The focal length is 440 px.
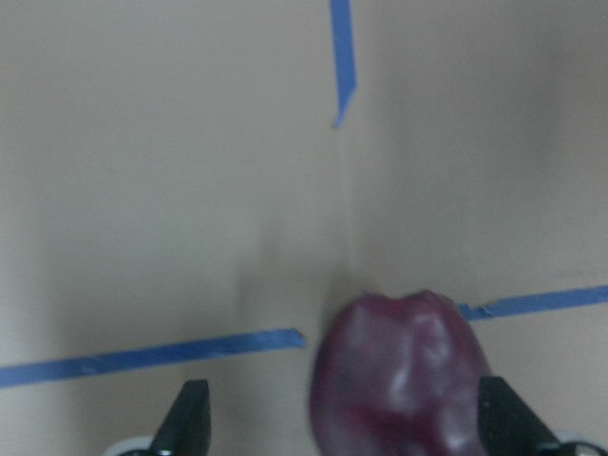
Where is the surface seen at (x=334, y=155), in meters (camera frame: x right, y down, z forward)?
(0.016, -0.041, 0.243)

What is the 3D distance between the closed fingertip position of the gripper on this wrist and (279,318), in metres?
0.092

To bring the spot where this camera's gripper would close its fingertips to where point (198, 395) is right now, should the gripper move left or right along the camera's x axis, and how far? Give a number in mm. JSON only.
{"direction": "left", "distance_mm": 46}

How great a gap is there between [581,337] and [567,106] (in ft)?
0.458

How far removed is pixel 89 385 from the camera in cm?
24.1

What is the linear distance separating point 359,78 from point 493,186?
9.9 centimetres

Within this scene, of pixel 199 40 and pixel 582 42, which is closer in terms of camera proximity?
pixel 199 40

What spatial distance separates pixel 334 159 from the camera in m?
0.243

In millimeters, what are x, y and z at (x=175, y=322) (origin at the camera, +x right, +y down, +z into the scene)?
(-72, 51, 242)

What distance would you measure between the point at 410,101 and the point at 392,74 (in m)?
0.018

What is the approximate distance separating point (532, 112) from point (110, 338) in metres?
0.269

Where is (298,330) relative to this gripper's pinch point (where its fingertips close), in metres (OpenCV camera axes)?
(-0.017, -0.001, 0.089)

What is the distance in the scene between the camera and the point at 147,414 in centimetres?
24.6

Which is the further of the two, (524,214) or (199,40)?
(524,214)

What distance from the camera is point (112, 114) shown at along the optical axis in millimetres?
231

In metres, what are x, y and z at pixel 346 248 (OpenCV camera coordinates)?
(0.022, 0.010, 0.248)

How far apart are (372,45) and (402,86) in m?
0.028

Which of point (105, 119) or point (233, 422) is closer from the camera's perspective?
point (105, 119)

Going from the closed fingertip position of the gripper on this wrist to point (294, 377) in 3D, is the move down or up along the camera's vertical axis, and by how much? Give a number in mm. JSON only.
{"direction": "down", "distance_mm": 27}

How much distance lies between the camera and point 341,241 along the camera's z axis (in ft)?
0.812

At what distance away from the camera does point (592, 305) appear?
268 mm

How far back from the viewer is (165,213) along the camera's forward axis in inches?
9.35

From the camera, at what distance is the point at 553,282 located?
263 mm

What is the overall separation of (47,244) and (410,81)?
21.5 cm

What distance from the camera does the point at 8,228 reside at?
23.0 centimetres
